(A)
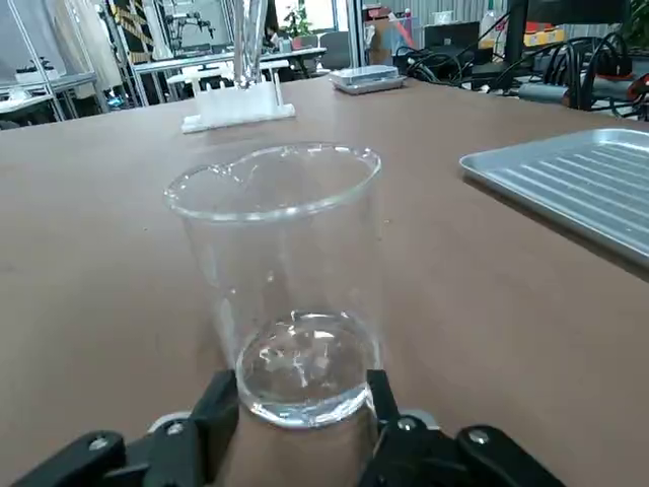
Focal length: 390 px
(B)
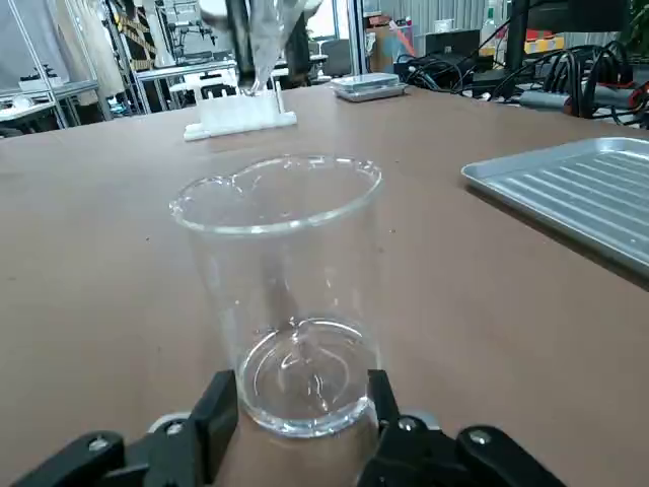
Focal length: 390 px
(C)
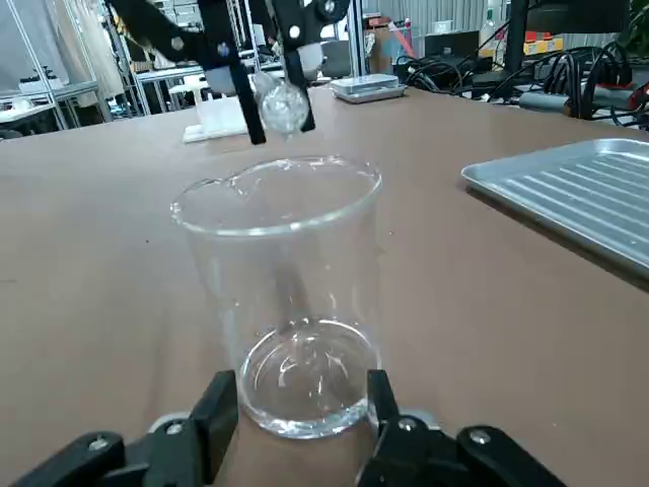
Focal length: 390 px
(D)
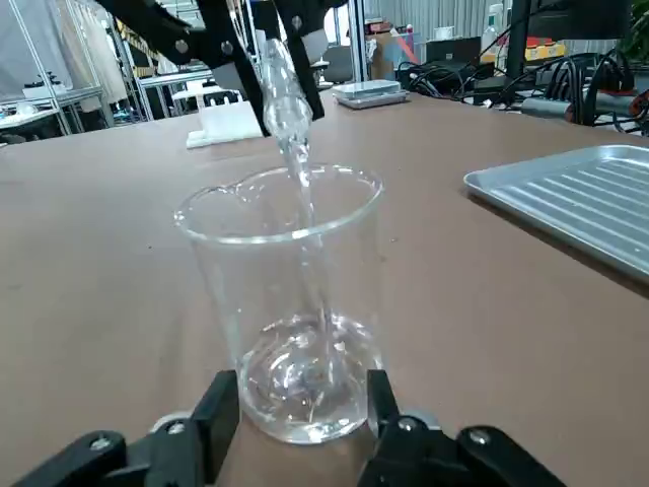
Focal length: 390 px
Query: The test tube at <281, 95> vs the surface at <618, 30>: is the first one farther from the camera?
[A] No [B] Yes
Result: A
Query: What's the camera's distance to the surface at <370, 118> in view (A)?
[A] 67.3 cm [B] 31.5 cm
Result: A
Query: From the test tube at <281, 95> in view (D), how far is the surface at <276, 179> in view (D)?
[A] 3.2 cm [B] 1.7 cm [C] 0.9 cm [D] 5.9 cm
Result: D
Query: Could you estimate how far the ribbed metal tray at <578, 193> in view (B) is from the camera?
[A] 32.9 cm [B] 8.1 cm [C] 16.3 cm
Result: A
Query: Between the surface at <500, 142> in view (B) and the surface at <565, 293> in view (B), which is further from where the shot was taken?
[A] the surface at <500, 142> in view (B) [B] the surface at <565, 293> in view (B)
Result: A
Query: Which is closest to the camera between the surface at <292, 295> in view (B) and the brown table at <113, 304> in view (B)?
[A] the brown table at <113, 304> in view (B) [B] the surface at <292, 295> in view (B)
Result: B
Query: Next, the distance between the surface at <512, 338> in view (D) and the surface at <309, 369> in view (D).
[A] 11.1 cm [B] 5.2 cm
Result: A
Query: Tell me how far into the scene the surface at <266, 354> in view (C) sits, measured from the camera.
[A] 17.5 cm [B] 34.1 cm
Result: A
